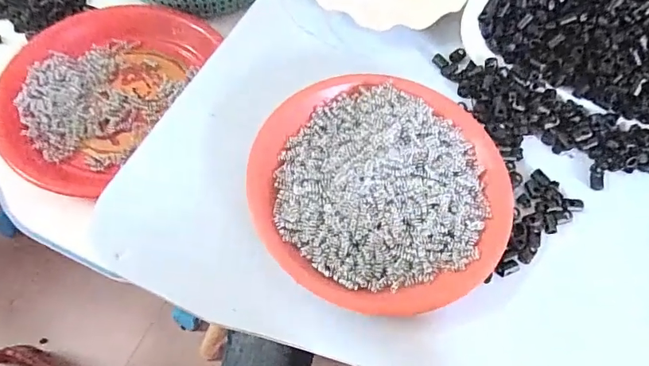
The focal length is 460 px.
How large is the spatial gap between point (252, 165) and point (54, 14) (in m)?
0.334

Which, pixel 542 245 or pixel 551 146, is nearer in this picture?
pixel 542 245

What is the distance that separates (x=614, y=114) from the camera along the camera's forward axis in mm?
394

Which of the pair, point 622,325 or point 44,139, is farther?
point 44,139

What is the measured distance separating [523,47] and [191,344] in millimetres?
859

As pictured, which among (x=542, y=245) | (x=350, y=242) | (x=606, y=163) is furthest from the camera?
(x=606, y=163)

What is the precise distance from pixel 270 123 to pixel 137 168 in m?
0.108

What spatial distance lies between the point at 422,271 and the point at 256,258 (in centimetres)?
12.4

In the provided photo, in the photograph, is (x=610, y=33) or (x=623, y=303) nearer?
(x=623, y=303)

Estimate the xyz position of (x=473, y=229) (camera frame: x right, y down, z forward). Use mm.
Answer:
(111, 34, 342)

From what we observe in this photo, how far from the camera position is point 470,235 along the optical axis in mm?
341

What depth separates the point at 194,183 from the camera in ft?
1.201

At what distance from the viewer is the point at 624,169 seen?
39.3 cm

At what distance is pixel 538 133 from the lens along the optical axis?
0.403m

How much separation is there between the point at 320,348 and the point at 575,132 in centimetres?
28.3

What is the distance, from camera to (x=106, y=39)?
1.626ft

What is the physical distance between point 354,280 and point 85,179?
26.4 centimetres

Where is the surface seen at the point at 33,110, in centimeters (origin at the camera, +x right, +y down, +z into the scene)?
(-27.9, -7.0, 44.3)

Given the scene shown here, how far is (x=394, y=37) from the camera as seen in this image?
0.444m

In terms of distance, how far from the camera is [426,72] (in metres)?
0.434

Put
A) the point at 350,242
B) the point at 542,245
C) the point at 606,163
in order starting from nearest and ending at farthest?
the point at 350,242, the point at 542,245, the point at 606,163

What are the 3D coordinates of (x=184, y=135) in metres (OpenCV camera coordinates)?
(-0.113, -0.038, 0.374)

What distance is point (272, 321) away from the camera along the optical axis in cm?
32.6
